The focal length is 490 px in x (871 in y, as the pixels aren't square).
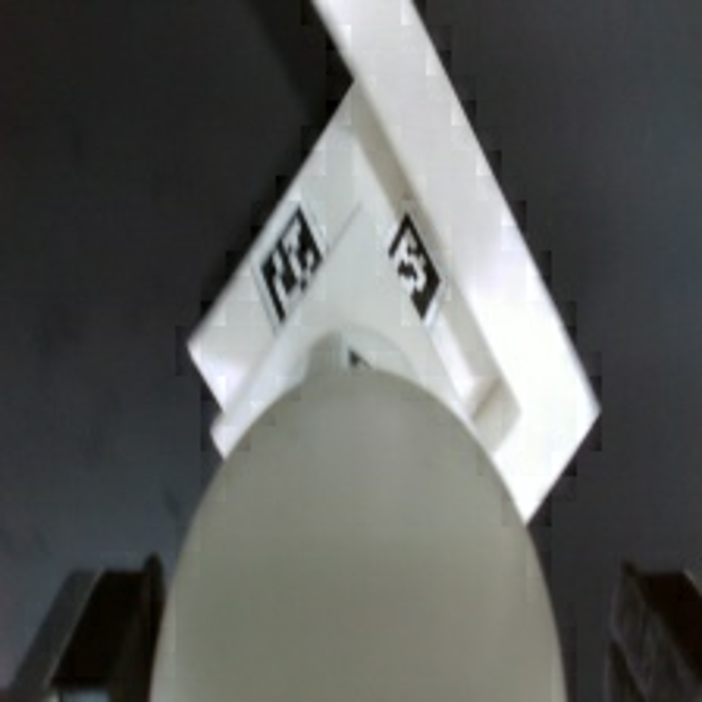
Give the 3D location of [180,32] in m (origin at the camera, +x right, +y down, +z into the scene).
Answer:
(-0.065, -0.065, 0.184)

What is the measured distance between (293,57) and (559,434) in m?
0.126

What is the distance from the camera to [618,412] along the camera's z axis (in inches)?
8.31

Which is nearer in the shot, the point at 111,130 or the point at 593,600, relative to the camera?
the point at 111,130

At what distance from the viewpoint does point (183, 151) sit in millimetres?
189

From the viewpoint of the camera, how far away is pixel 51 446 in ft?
0.661

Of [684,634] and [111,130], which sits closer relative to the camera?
[684,634]

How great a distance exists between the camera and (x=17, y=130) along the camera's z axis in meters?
0.185

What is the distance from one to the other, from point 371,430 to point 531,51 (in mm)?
154

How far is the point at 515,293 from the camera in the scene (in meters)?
0.172

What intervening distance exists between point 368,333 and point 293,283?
0.050m

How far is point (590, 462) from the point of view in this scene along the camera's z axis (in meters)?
0.213

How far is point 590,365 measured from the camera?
20.8 centimetres

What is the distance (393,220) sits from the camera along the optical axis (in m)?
0.179

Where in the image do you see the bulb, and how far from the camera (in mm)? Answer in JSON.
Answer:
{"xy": [352, 534], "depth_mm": 65}

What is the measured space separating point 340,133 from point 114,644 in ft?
0.416

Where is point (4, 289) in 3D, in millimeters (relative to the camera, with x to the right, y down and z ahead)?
(-137, -12, 193)

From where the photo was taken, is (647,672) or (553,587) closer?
(647,672)
